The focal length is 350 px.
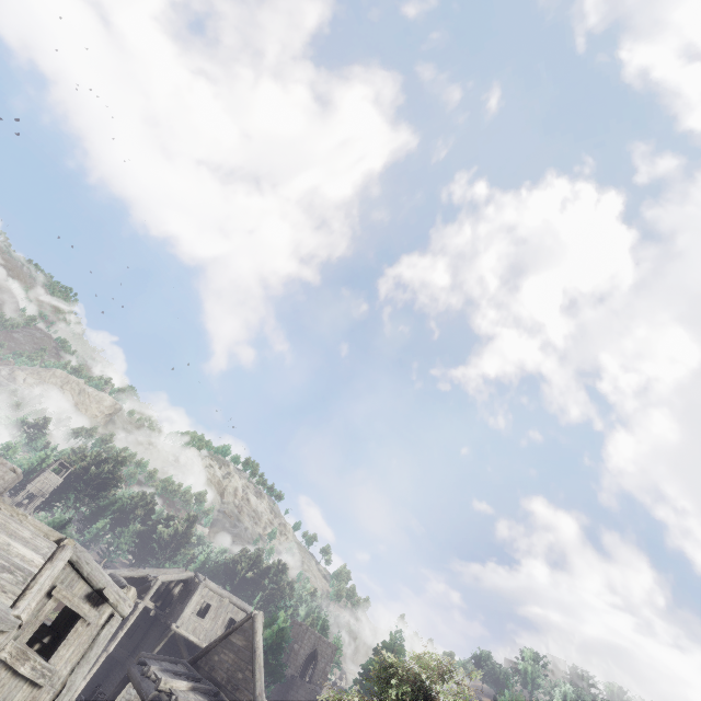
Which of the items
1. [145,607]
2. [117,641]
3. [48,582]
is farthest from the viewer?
[145,607]

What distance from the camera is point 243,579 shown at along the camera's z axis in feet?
243

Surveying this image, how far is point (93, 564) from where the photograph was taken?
9.62m

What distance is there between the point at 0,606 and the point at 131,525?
78409mm

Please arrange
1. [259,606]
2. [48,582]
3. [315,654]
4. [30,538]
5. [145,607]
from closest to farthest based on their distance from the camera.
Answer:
[48,582] → [30,538] → [145,607] → [315,654] → [259,606]

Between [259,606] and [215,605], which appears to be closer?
[215,605]

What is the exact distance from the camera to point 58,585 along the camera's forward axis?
903cm

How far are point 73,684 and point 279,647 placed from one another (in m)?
26.3

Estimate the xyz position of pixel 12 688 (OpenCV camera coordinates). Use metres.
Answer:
(-7.79, 7.79, 8.08)

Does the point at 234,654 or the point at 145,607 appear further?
the point at 145,607

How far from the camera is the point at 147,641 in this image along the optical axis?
24688 millimetres

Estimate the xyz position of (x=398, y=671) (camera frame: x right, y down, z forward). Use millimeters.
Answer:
(1286, 8677, 9461)

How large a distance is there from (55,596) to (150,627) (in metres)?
23.5

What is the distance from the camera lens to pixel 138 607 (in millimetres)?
24297

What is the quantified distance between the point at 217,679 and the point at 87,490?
70551mm

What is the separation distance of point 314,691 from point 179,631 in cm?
2134

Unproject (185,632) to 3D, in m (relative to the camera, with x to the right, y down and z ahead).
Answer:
(-11.17, 19.11, 23.75)

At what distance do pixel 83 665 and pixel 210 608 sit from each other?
65.0ft

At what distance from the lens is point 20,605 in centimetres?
723

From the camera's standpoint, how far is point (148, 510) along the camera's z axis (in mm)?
73500

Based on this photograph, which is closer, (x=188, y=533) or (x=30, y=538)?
(x=30, y=538)

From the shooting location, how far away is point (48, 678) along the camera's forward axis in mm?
8391

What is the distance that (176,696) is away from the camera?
44.9ft
